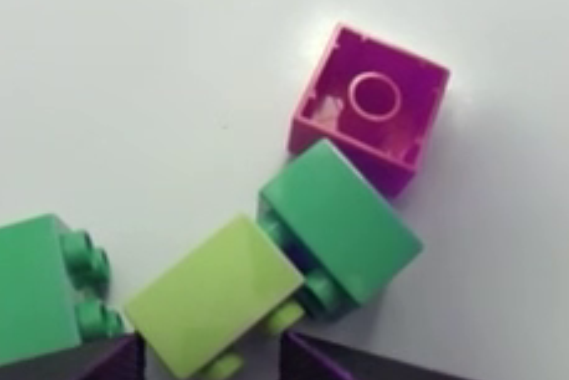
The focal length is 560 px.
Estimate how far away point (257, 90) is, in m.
0.156
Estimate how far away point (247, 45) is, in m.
0.161
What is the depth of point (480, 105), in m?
0.151
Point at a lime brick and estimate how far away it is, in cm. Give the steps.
Location: (214, 296)
Edges: (158, 353), (283, 256)
Span in the image = √((283 - 158)² + (353 - 256)²) = 158 px
Actual span ≈ 3.1 cm
Depth = focal length · actual span / span in the image = 560 · 3.1 / 158 = 11.0 cm
